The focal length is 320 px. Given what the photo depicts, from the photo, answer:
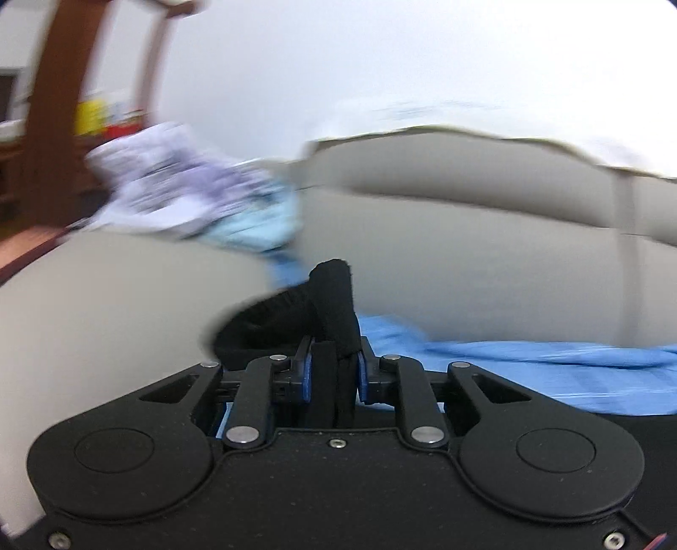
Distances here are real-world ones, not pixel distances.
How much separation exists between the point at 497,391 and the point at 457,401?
0.013 meters

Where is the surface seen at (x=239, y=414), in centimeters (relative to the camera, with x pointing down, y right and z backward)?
(3.5, -2.4, -6.7)

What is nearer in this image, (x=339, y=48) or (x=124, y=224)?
(x=124, y=224)

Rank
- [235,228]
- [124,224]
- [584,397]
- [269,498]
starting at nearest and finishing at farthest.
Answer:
[269,498], [584,397], [124,224], [235,228]

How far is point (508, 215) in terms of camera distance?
49.4cm

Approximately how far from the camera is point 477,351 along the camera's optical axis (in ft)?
1.432

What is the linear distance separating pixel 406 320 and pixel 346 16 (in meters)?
0.714

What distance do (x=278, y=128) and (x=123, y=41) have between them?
80.0 centimetres

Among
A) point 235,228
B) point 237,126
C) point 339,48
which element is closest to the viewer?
point 235,228

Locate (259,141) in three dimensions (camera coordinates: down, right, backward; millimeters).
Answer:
(-325, -203, -748)

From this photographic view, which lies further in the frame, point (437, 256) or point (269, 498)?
point (437, 256)

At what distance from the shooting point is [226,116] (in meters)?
0.752

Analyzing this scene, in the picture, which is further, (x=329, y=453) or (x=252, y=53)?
(x=252, y=53)

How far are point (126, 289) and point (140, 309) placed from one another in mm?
31

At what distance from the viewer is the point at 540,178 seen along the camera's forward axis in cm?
47.3

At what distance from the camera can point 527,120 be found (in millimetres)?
493

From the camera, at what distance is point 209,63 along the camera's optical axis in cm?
74.0

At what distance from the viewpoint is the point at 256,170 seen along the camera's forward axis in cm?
61.8

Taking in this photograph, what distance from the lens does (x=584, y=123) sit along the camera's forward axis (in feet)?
1.537

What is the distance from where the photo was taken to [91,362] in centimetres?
22.1

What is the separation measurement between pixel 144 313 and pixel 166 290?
49mm

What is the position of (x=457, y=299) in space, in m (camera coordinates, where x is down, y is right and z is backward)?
(0.049, 0.190, -0.480)

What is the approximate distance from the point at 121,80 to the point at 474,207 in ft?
3.806
